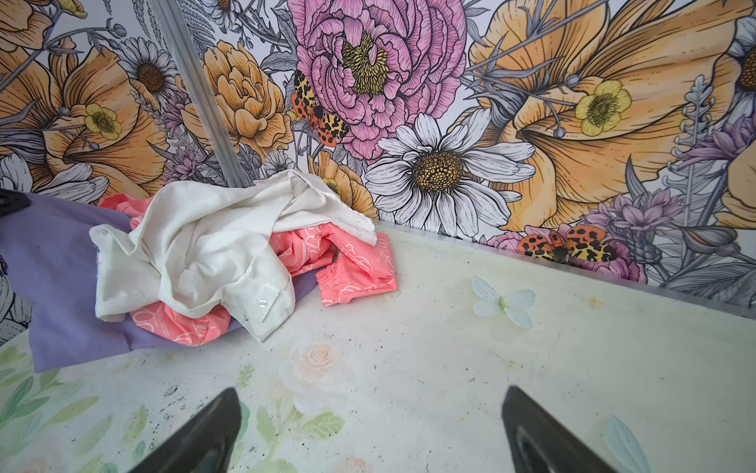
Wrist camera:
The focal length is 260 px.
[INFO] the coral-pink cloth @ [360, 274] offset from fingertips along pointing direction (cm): 33.1
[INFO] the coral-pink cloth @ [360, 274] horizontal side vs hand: left
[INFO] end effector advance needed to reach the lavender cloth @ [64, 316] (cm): 18.2
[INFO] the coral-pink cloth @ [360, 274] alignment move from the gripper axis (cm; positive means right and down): [-1.2, 15.5]
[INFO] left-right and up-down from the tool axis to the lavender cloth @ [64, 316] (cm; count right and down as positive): [-35.0, 11.2]
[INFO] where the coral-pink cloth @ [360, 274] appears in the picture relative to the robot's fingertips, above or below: above
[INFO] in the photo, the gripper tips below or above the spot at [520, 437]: above
